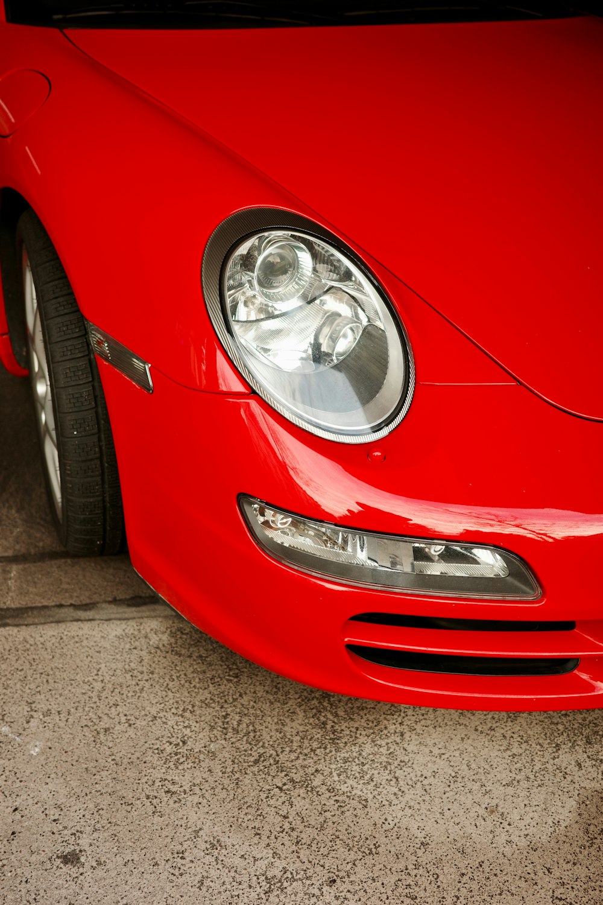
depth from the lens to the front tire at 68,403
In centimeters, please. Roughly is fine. 161
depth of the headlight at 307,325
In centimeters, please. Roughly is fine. 139
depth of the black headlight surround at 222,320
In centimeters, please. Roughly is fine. 137
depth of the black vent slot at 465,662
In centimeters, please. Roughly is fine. 143
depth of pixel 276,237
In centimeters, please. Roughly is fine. 141
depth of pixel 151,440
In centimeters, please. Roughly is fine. 145
